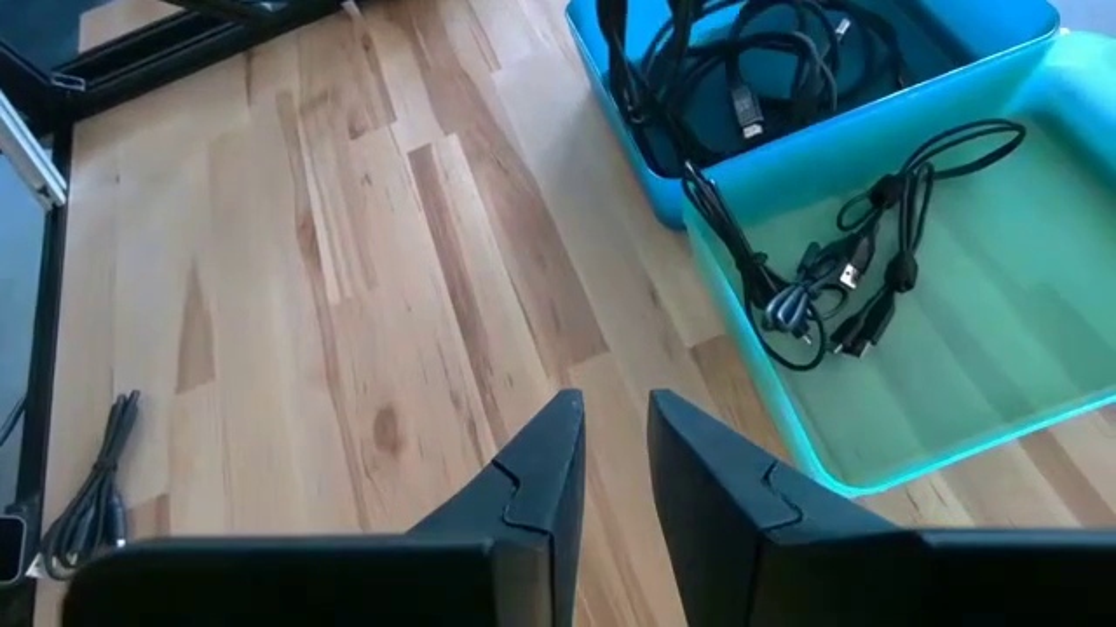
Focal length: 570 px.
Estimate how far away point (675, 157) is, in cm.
41.2
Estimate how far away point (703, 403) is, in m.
0.339
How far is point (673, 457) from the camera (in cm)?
8.7
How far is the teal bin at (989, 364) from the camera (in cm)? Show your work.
Real size ≈ 19.9 cm
Edges: (886, 99), (1016, 437)
Apparent size = √((1016 - 886)² + (437 - 99)²) = 362 px
Distance = focal length · real size / apparent size = 570 · 19.9 / 362 = 31.3 cm
